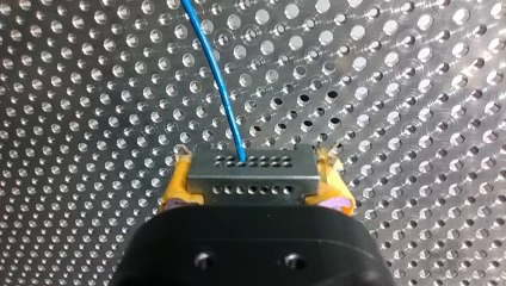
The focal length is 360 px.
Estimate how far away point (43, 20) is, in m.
0.278
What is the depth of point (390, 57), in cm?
23.4
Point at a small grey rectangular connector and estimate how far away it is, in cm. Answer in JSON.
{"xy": [269, 180], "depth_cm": 11.6}
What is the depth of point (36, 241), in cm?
39.4
